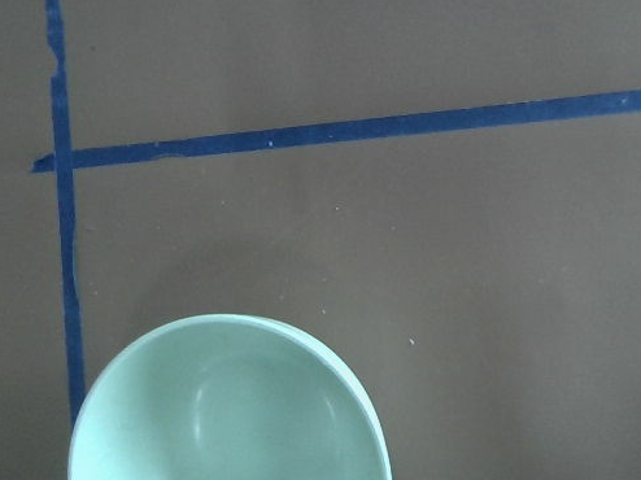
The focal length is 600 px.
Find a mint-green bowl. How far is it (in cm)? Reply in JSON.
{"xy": [217, 402], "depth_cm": 29.4}
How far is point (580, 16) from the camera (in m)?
0.278
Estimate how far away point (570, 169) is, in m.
0.277
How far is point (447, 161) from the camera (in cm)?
28.5
